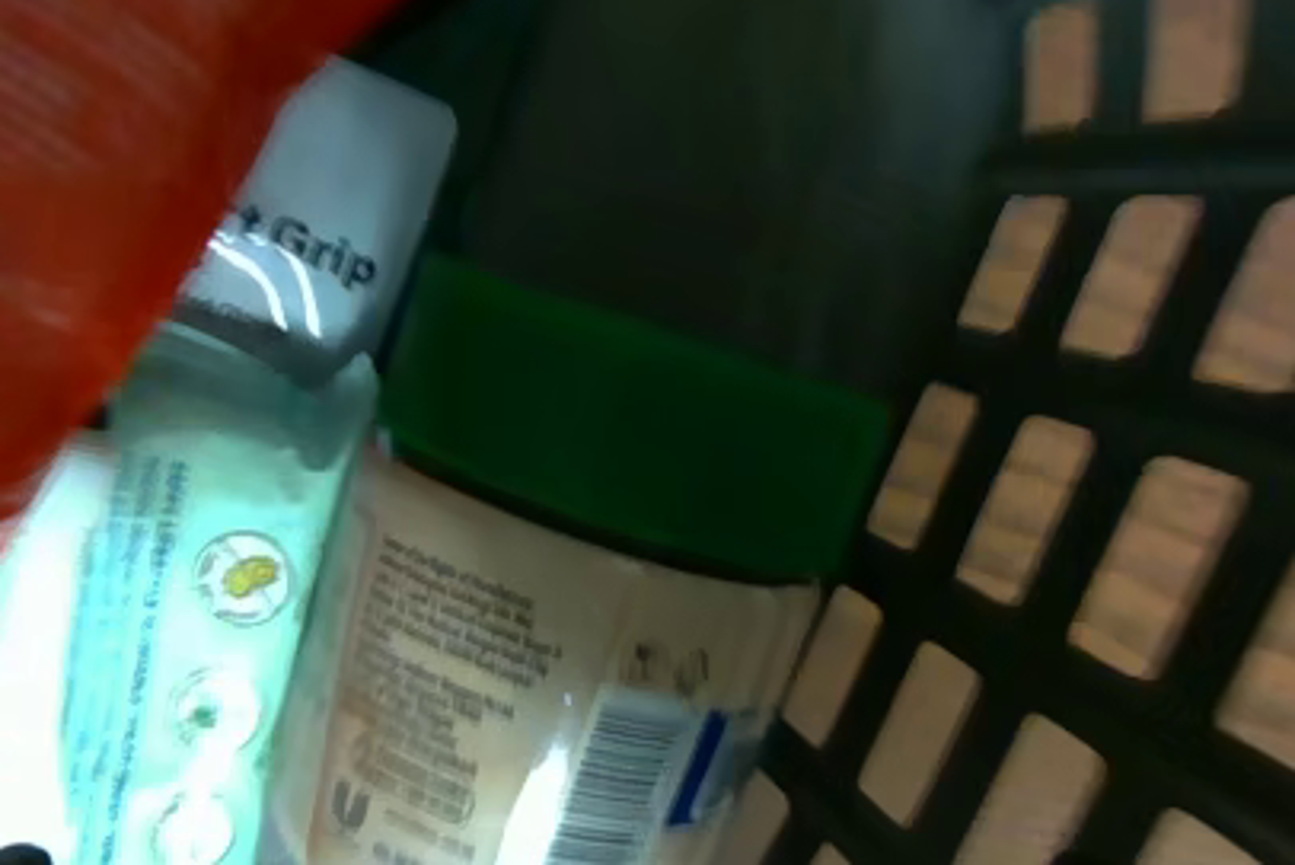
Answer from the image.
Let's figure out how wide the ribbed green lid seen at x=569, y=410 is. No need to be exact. 1 inch.
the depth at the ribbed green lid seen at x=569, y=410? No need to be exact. 4 inches.
